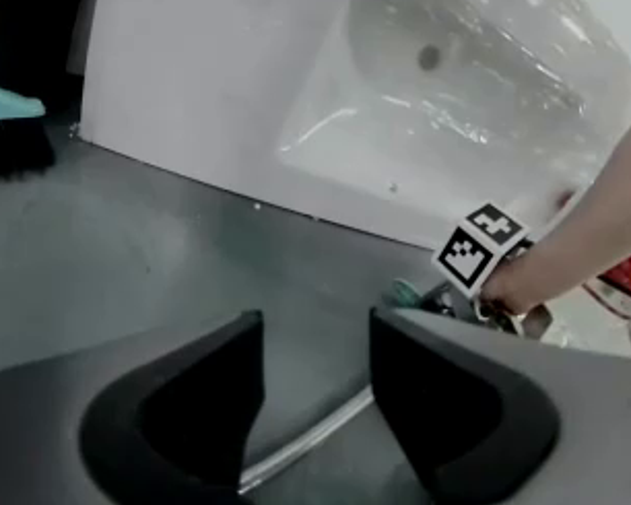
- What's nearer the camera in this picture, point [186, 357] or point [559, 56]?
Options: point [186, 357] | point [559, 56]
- point [186, 357]
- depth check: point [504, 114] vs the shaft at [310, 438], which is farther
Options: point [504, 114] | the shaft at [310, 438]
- point [504, 114]
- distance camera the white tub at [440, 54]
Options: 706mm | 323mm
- 323mm
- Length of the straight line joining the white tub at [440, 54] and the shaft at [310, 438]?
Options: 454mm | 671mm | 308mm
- 454mm
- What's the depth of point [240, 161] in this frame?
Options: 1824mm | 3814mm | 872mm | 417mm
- 417mm
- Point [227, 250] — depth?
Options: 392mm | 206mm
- 392mm
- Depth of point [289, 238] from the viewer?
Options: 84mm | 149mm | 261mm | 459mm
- 459mm
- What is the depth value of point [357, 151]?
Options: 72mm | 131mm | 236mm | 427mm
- 427mm
